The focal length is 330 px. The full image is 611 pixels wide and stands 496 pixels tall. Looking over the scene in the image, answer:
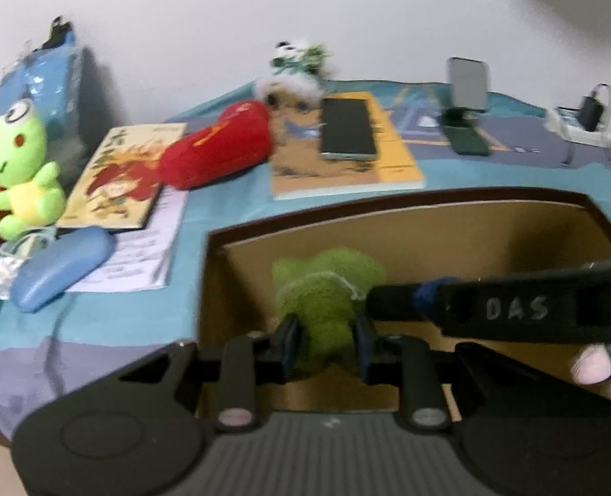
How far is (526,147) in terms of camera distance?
0.45 m

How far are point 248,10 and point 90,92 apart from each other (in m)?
0.33

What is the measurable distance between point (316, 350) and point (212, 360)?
0.180 feet

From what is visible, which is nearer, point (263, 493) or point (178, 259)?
point (263, 493)

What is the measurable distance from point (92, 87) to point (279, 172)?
424 millimetres

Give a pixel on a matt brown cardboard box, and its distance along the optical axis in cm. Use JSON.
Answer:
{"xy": [457, 230], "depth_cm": 23.4}

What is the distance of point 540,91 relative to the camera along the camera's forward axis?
48.7 cm

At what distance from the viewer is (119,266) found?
1.059 ft

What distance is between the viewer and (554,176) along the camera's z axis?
0.39 metres

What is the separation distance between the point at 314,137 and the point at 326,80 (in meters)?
0.16

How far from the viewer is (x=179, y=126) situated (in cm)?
45.1

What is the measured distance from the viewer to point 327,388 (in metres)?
0.23

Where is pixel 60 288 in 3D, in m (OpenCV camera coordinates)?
(-0.273, 0.047, 0.290)

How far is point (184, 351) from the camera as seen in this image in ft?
0.30

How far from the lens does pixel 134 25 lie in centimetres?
39.0

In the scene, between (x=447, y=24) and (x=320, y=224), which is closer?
(x=320, y=224)

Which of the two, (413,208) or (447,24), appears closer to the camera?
(413,208)

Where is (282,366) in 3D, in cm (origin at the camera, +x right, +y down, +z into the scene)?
(-0.8, 3.7, 9.8)
